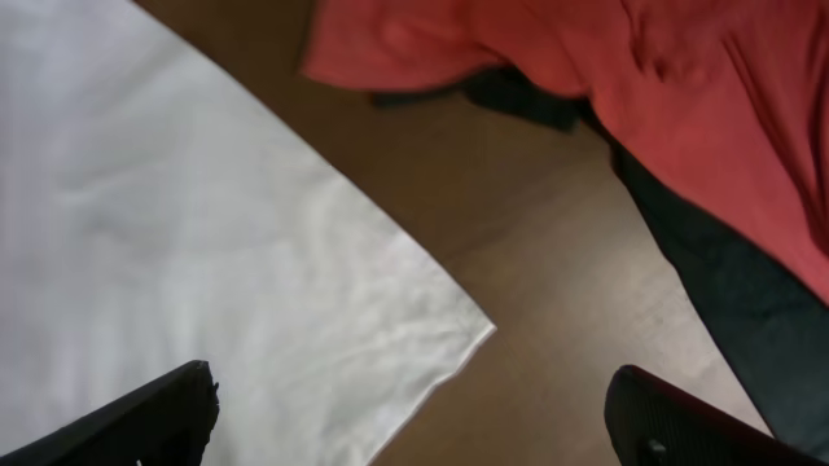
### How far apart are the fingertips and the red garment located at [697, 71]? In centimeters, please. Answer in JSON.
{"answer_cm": 33.9}

